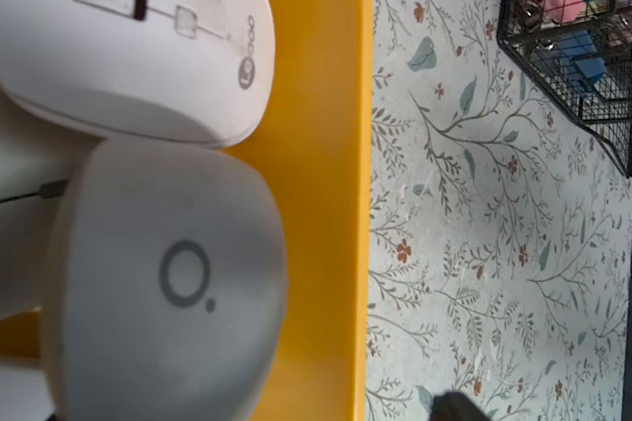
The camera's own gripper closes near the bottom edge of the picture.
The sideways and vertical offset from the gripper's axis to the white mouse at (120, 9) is 30 millimeters left and 74 millimeters up.
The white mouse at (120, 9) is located 88 millimeters from the end effector's fingertips.
